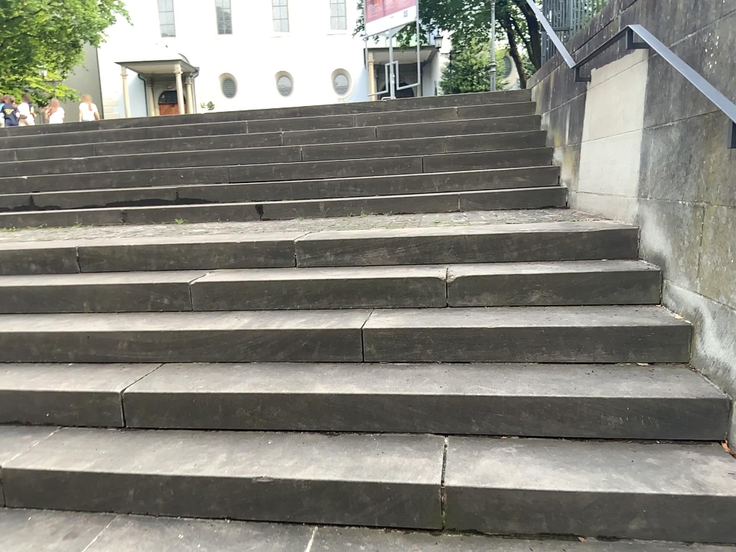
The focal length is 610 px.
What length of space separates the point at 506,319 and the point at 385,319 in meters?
0.51

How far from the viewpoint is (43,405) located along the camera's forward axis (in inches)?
93.1

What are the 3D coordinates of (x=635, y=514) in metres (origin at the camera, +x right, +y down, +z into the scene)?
(0.75, 0.65, 1.68)

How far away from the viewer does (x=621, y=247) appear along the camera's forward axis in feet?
8.99

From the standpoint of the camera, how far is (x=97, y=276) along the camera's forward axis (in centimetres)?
324

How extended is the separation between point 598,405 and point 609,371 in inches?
8.8

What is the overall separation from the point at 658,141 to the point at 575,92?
1604 mm

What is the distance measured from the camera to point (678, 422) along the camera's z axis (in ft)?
6.34

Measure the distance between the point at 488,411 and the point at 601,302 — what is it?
33.9 inches

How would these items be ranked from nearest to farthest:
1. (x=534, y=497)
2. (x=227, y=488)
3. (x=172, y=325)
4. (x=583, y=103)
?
1. (x=534, y=497)
2. (x=227, y=488)
3. (x=172, y=325)
4. (x=583, y=103)

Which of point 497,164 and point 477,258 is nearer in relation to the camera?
point 477,258

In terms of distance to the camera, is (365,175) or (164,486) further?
(365,175)

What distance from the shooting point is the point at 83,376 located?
2.44 meters

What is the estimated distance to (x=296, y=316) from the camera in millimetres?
2740

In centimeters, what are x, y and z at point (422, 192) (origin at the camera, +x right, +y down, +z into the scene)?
(44, -61, 448)

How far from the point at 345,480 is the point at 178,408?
755 millimetres

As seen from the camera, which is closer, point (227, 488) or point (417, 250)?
point (227, 488)

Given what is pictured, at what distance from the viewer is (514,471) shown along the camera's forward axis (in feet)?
5.98

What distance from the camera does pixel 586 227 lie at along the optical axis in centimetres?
286

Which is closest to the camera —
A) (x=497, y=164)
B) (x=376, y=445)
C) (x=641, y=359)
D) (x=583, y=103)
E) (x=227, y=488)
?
(x=227, y=488)

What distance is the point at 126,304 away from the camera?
9.82 ft

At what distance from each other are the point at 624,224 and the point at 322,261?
4.79ft

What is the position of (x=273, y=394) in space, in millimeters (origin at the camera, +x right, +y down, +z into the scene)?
(-314, 417, 2174)
